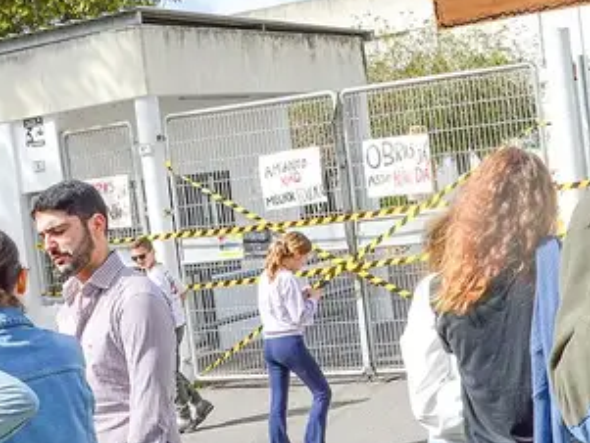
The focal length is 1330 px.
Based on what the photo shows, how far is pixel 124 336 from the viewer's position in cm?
432

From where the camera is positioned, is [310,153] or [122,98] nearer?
[310,153]

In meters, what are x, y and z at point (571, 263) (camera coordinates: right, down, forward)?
(0.48, 0.07, 2.26)

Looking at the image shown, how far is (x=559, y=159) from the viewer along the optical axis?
1253 centimetres

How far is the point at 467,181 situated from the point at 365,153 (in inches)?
356

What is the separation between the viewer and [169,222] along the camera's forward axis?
14.8m

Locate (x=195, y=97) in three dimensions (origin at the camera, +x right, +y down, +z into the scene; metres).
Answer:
(-1.22, -1.55, 16.71)

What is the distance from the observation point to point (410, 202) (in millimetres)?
12787

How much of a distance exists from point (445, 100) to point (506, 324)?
9176 mm

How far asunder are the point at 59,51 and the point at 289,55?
318cm

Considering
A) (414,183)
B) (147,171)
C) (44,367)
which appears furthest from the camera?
(147,171)

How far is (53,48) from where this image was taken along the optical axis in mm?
16838

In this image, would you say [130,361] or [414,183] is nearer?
[130,361]

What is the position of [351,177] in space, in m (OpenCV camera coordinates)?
(0.58, -0.45, 13.48)

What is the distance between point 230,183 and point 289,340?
5043 mm

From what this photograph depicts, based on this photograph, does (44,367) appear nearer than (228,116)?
Yes

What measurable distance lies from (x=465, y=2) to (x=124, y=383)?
2.37 m

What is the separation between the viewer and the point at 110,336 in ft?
14.4

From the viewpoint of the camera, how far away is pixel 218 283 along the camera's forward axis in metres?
14.1

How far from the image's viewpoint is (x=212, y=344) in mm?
14832

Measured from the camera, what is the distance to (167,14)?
1626cm

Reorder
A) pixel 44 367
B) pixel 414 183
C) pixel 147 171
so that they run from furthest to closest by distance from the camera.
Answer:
pixel 147 171 → pixel 414 183 → pixel 44 367

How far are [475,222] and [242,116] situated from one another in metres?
11.0
